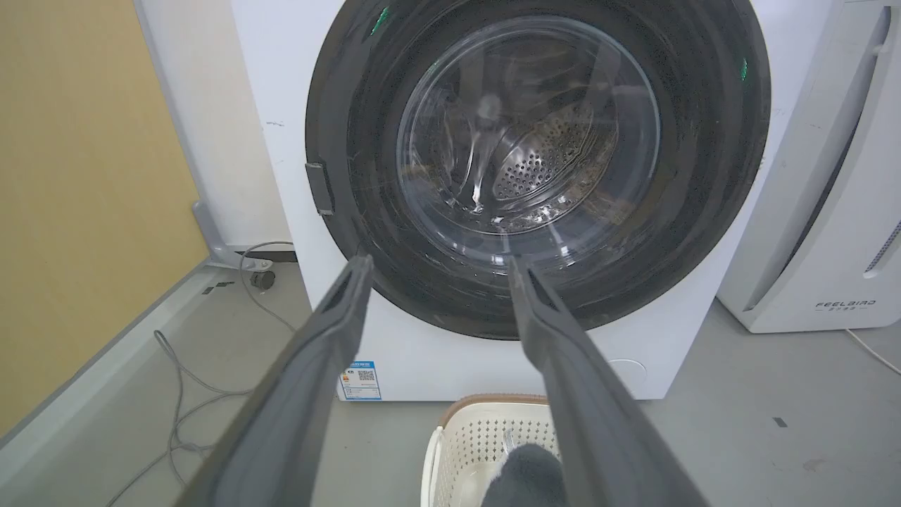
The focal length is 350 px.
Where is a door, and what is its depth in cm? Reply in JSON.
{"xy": [703, 177], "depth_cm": 36.7}
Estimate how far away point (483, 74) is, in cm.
37.4
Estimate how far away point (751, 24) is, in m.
0.284
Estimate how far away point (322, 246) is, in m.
0.466
